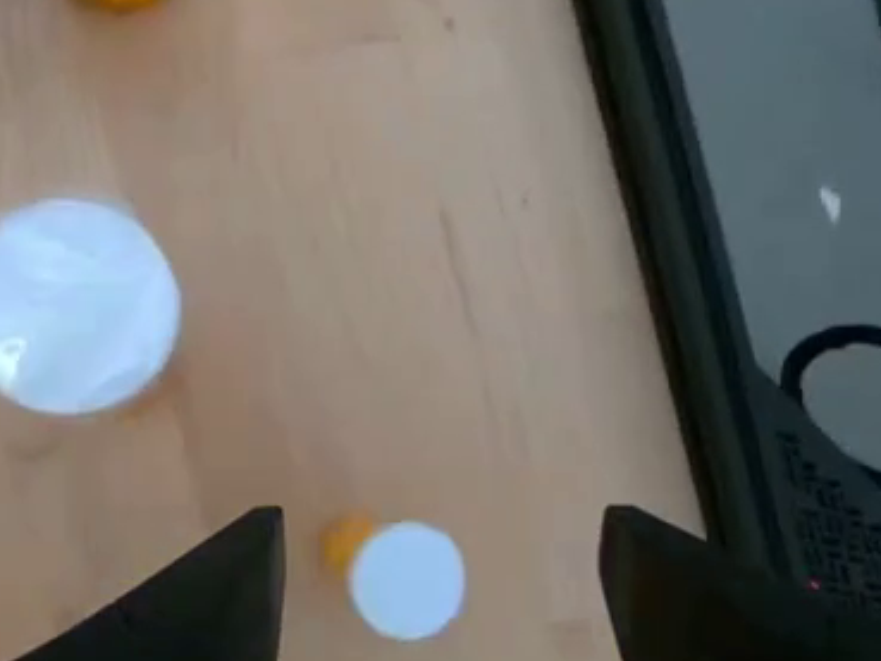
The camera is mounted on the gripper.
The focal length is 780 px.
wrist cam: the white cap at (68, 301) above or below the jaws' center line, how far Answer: 20 mm up
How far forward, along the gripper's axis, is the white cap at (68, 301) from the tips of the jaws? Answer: 58 mm
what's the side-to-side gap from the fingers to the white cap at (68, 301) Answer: 71 mm left
